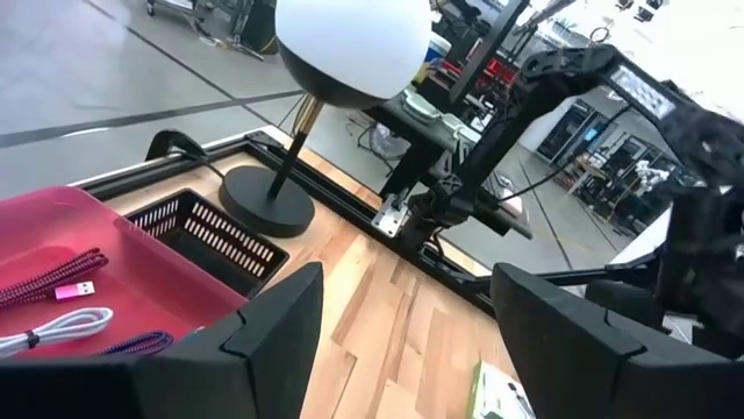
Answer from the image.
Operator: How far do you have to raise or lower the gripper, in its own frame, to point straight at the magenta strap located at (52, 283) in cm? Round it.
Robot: Down by 14 centimetres.
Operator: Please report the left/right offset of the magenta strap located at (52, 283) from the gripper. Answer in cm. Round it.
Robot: Left by 34 centimetres.
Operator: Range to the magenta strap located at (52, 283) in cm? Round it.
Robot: Around 38 centimetres.
